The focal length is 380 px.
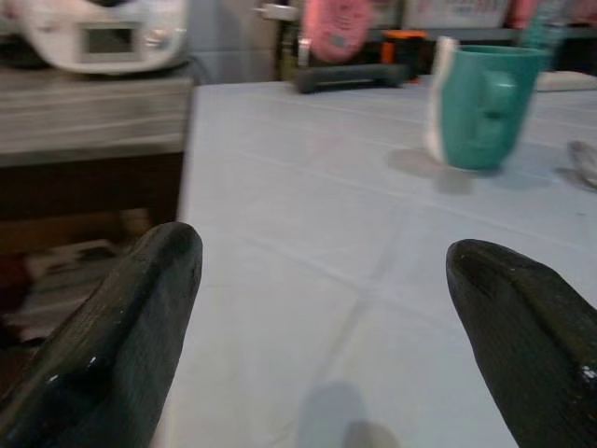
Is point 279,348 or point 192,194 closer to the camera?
point 279,348

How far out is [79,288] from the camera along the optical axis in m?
0.894

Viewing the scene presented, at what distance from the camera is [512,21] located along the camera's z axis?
0.797m

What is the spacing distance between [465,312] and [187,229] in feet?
0.234

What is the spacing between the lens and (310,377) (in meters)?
0.154

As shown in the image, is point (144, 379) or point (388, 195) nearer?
point (144, 379)

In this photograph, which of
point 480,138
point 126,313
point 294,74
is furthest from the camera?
point 294,74

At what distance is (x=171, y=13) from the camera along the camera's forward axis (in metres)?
0.737

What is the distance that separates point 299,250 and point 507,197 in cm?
17.5

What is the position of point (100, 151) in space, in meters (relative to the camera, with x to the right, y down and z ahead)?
(-0.219, -0.077, 0.409)

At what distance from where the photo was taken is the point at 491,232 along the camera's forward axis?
24.8cm

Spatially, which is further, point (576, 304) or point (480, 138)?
point (480, 138)

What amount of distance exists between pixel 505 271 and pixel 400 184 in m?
0.242

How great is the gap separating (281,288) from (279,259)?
2.6cm

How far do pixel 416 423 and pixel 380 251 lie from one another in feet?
0.355

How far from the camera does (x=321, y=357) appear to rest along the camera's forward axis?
0.532 feet

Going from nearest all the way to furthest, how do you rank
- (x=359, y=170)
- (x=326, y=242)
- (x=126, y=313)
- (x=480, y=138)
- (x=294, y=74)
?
1. (x=126, y=313)
2. (x=326, y=242)
3. (x=480, y=138)
4. (x=359, y=170)
5. (x=294, y=74)

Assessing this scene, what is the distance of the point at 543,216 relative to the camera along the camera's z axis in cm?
26.7

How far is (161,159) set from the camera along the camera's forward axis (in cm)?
42.7

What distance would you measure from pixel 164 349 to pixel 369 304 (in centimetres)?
13.2

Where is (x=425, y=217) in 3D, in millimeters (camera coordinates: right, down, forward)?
(86, -3, 265)

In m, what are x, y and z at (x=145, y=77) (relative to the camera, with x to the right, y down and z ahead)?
(-0.313, -0.292, 0.756)

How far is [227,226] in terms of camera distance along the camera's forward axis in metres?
0.255
